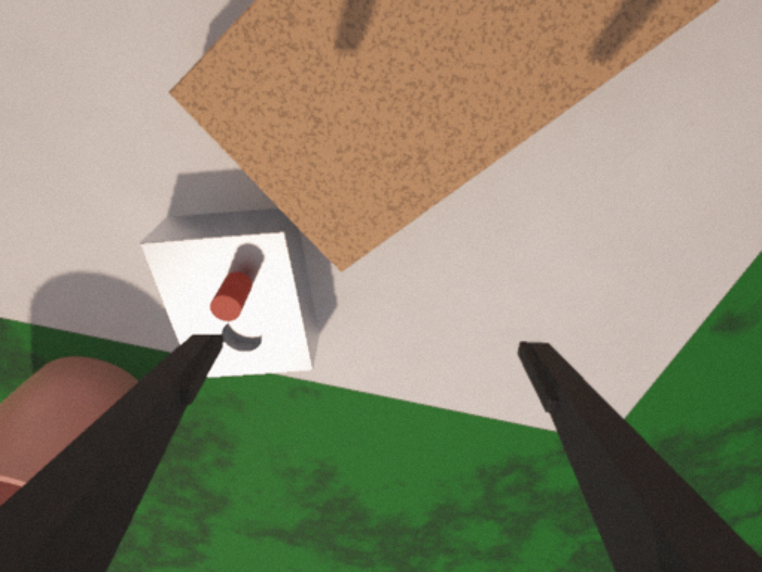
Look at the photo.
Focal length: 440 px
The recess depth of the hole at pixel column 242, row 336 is 0.7 centimeters.
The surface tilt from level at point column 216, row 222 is 90 deg.
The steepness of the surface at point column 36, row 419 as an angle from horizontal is 89 deg.
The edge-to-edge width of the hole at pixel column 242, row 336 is 1.9 centimeters.
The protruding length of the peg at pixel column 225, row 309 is 1.9 centimeters.
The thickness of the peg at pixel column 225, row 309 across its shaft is 1.3 centimeters.
